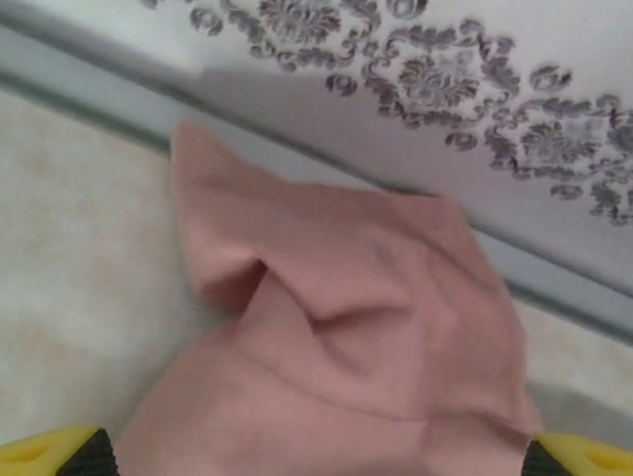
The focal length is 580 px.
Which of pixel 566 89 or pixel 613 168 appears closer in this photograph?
pixel 566 89

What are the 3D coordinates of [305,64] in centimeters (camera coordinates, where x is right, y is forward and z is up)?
(-0.4, 23.2, 6.9)

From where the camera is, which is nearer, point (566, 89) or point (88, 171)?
point (566, 89)

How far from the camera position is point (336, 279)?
23.5cm

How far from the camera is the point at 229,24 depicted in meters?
0.221

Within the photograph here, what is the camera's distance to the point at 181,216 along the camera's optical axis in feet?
0.762

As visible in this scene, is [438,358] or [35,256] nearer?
[35,256]

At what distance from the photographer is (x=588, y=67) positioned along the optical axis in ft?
0.635

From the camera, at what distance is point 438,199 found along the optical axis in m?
0.297

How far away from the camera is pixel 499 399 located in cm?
27.7

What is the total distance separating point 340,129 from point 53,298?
0.144 metres

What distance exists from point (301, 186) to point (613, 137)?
132 mm

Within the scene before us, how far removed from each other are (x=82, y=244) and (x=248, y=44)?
0.105 m

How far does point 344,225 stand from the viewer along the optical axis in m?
0.256

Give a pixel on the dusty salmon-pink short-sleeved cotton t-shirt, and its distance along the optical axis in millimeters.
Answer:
[352, 332], 236 millimeters

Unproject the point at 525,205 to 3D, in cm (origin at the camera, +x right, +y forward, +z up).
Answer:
(10.4, 28.7, 1.6)

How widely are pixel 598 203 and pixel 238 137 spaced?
171 millimetres

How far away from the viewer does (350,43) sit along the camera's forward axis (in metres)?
0.213
